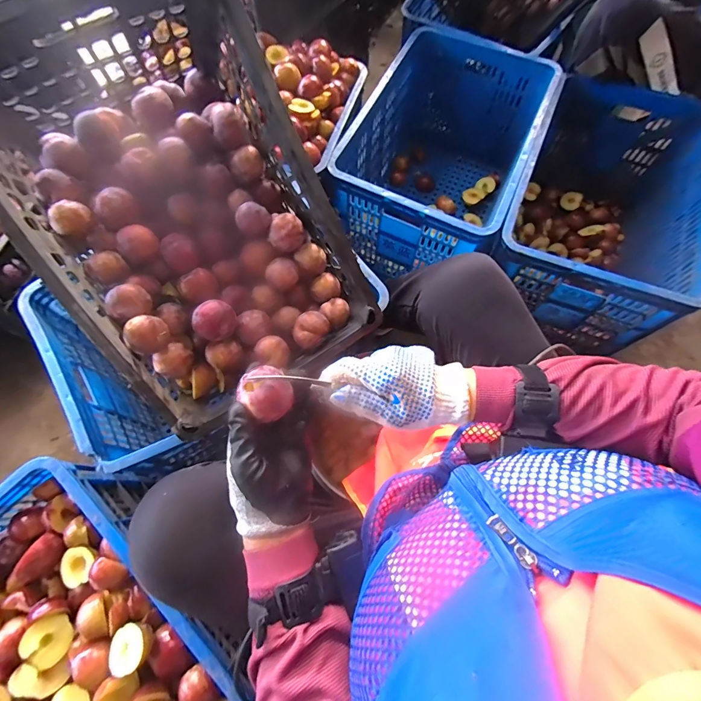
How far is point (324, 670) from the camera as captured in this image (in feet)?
0.956

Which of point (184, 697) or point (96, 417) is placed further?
point (96, 417)

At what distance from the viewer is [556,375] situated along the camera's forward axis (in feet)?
1.091

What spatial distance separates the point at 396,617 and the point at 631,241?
1.151m

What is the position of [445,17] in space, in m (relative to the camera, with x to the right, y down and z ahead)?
(0.264, -0.927, 1.012)

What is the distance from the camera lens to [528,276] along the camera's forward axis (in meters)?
0.746

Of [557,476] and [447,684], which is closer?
[447,684]

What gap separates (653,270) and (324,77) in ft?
2.758

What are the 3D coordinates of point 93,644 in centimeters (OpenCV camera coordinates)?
(-32.8, 37.5, 46.4)

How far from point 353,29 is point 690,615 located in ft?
4.925

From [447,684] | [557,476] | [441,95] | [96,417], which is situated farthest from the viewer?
[441,95]

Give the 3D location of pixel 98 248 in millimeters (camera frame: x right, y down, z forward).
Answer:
(-365, -147, 526)

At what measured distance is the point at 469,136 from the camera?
106.5 centimetres

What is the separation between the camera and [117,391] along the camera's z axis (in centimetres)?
70.6

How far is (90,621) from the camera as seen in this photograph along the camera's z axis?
467 mm

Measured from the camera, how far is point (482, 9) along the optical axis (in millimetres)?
956

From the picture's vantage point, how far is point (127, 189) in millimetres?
514

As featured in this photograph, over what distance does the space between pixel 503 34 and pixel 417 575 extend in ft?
4.254

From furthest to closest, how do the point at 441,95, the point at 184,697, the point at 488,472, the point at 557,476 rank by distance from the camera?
the point at 441,95
the point at 184,697
the point at 488,472
the point at 557,476

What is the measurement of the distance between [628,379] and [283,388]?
30.9cm

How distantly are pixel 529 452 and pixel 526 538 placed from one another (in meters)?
0.096

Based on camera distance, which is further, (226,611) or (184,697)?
(184,697)

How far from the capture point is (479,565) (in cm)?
23.1
